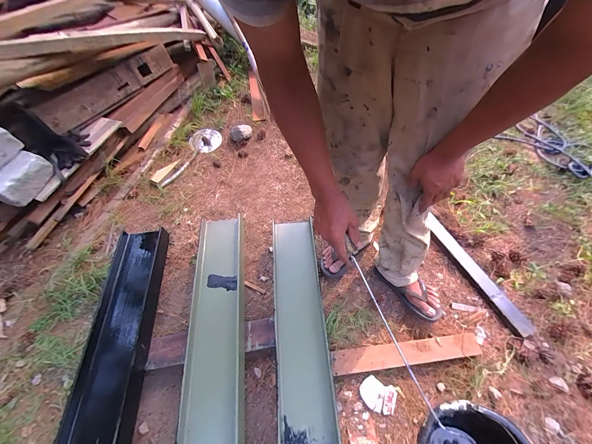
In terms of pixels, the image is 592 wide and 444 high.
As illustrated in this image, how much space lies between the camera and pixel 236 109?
5.188 feet

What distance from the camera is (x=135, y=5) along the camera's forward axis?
1.546m

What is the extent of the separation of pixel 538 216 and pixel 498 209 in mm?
147

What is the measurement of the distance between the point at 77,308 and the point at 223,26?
1971 mm

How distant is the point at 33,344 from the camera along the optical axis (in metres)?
0.859

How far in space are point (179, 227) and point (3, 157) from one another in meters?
0.673

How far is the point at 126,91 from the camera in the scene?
1.312 meters

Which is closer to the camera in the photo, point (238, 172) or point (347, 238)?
point (347, 238)

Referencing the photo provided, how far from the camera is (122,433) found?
632 mm

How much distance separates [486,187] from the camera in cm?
110.6

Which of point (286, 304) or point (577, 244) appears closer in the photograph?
point (286, 304)

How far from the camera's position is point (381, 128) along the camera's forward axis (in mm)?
591

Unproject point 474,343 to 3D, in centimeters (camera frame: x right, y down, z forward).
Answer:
(53.0, 36.2, 74.2)

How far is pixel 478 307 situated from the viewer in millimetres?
833

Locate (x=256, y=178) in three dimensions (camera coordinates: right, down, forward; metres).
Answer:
(-0.196, -0.216, 1.244)

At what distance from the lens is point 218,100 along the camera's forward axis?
1591 millimetres

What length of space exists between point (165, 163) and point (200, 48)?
77.4 centimetres

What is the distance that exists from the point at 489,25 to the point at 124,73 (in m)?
1.546

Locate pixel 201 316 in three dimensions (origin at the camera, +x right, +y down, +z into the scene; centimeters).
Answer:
(-29.2, 29.2, 76.8)

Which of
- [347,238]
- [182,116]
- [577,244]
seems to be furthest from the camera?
[182,116]

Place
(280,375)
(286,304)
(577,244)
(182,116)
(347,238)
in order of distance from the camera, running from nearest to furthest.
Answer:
(347,238) < (280,375) < (286,304) < (577,244) < (182,116)

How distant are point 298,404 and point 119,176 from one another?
1278 millimetres

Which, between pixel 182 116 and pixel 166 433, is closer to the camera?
pixel 166 433
